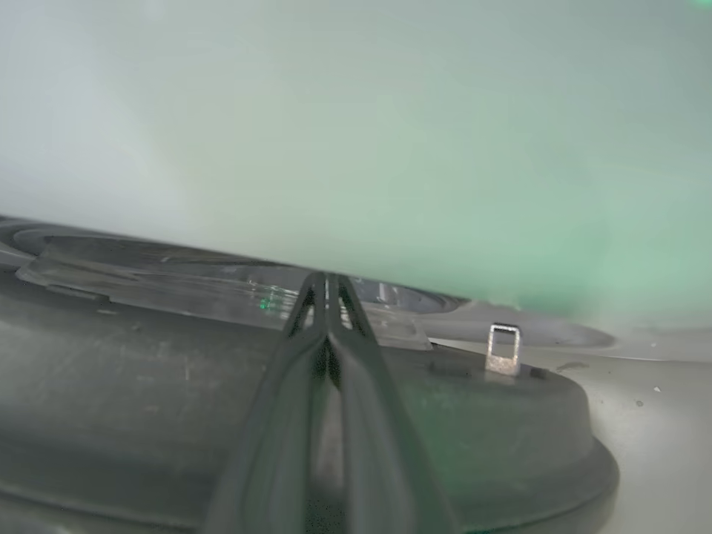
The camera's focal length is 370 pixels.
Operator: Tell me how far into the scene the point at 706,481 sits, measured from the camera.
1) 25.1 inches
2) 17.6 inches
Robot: 2
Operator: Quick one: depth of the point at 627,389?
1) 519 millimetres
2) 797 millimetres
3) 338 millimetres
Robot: 1
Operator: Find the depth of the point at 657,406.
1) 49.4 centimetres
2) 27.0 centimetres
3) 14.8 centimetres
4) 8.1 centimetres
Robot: 1
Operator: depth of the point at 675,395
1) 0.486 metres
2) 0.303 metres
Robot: 1
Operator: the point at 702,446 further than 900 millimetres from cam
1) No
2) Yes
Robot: 1
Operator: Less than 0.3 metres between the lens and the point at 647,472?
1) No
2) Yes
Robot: 1
